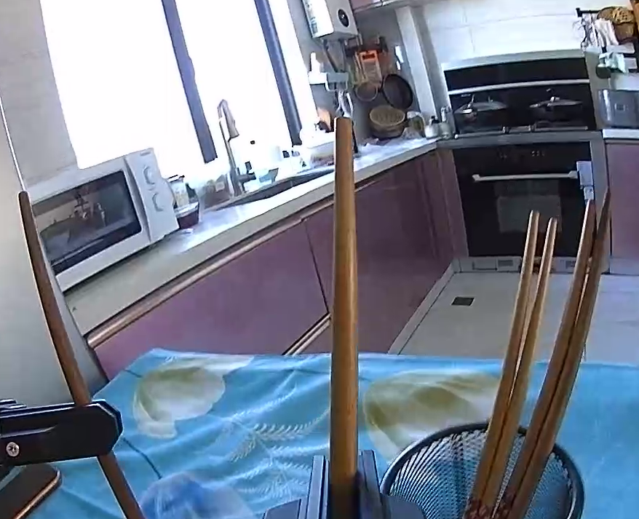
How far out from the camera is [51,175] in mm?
1163

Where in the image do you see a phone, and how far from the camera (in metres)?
(4, 510), 0.334 metres

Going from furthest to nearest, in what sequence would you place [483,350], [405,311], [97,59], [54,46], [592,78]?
[592,78] → [405,311] → [483,350] → [97,59] → [54,46]

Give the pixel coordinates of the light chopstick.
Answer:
(344, 329)

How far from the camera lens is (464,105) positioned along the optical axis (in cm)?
239.3

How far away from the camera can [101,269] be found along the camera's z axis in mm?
949

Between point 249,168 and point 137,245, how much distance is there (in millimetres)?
888

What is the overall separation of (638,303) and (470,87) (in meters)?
1.565

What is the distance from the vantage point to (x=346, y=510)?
93 mm

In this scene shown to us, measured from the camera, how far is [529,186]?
2.157 meters

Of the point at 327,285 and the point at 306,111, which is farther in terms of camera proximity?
the point at 306,111

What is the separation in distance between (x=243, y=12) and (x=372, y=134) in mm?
1121

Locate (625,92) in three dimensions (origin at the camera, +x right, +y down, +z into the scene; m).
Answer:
(1.527, -0.967, 1.811)

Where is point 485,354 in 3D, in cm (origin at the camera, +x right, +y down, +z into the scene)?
(67.2, 36.4, 168.6)

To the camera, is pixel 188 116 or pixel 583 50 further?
pixel 583 50

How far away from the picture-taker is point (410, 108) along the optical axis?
2788 mm

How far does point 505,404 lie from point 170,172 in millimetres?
1747

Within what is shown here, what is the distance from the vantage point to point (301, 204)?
1.264 metres

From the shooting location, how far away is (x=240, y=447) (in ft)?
1.196
